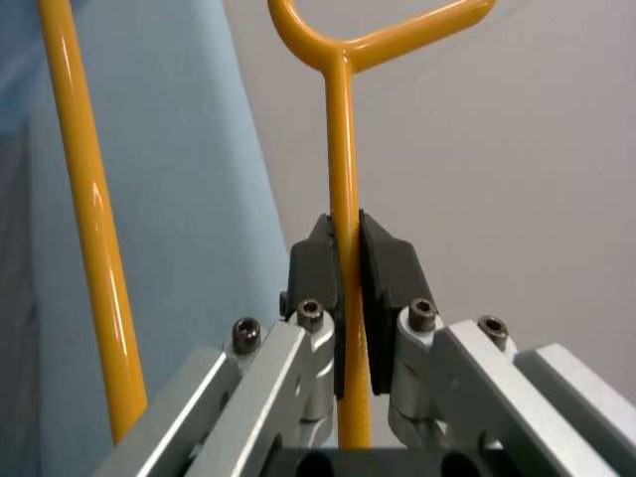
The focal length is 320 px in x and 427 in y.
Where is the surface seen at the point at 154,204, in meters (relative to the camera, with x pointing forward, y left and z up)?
(0.530, 0.265, 0.045)

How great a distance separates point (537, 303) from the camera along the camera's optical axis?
485 mm

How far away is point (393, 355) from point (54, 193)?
0.628 m

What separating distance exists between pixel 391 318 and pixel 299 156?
1.905ft

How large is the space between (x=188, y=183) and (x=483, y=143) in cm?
50.6

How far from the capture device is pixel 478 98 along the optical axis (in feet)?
1.889

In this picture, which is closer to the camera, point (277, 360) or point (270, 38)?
point (277, 360)

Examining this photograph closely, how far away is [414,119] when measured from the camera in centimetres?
60.0

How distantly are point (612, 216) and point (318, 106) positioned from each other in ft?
1.676

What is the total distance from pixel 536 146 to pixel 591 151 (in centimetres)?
7.7

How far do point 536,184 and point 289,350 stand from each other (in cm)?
58.6

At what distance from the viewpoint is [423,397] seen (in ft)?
0.280

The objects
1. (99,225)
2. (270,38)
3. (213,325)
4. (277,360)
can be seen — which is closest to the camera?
(277,360)

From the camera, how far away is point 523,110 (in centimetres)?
55.0

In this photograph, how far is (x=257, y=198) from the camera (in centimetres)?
53.0

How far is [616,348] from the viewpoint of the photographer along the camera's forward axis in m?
0.451

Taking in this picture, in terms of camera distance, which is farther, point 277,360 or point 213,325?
point 213,325

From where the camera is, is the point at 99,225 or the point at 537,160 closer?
the point at 99,225

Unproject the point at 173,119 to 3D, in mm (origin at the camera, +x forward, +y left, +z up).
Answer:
(574, 253, 162)

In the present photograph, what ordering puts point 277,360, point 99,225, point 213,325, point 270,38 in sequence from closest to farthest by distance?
point 277,360
point 99,225
point 213,325
point 270,38

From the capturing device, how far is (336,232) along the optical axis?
0.127m

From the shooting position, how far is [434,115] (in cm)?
59.1

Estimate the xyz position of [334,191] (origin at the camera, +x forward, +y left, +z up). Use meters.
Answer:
(0.129, -0.008, 0.015)
